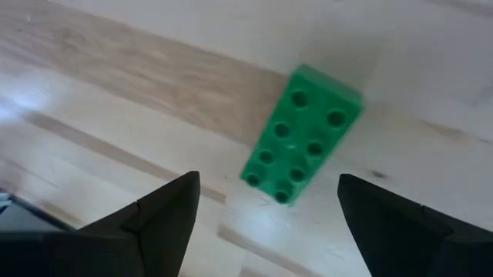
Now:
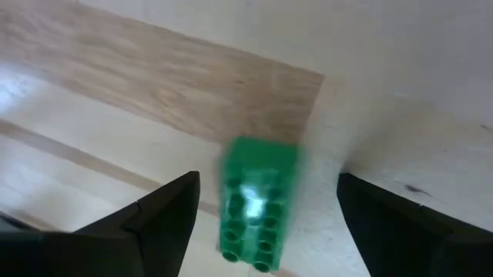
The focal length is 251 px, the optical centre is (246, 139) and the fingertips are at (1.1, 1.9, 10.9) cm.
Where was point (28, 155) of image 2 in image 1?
[62, 147]
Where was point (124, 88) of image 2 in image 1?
[151, 90]
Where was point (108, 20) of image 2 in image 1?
[146, 38]
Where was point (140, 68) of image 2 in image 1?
[166, 74]
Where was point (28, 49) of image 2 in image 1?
[80, 58]
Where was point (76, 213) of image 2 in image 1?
[96, 202]
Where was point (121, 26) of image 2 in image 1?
[156, 42]
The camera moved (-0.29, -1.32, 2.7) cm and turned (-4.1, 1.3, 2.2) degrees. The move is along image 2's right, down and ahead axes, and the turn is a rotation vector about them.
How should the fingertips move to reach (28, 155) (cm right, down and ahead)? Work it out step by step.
Match in image 1: (62, 147)
Lens distortion: small
Corrected for the turn = (62, 147) rotated by (4.1, -1.3, -2.2) degrees = (53, 136)
Disparity in x = 53 - 28 = 25 px
Pixels from centre = 53 - 246 = -193 px
Depth = (focal length · move right - pixels from centre · move ahead) / disparity = (251 · (-0.29) - (-193) · 2.7) / 25 = (-72.79 - (-521.1)) / 25 = 448.31 / 25 = 17.9 cm
Right of the camera ≈ -15.8 cm
Down from the camera ≈ 1.2 cm
Offset = (right, down, depth) - fingertips = (-15.8, 1.2, 17.9) - (1.1, 1.9, 10.9) = (-16.9, -0.7, 7.0) cm
Between the fingers? no
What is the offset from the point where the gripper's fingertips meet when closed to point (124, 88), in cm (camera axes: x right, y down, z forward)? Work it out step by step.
Match in image 1: (151, 90)
Lens distortion: small
Corrected for the turn = (151, 90) rotated by (4.1, -1.3, -2.2) degrees = (141, 74)
Disparity in x = 141 - 124 = 17 px
Pixels from centre = 141 - 246 = -105 px
Depth = (focal length · move right - pixels from centre · move ahead) / disparity = (251 · (-0.29) - (-105) · 2.7) / 17 = (-72.79 - (-283.5)) / 17 = 210.71 / 17 = 12.4 cm
Right of the camera = (x - centre x) · depth / focal length = (124 - 246) · 12.4 / 251 = -6.0 cm
Down from the camera = (y - centre y) · depth / focal length = (88 - 139) · 12.4 / 251 = -2.5 cm
Offset = (right, down, depth) - fingertips = (-6.0, -2.5, 12.4) - (1.1, 1.9, 10.9) = (-7.1, -4.4, 1.5) cm
Between the fingers? no
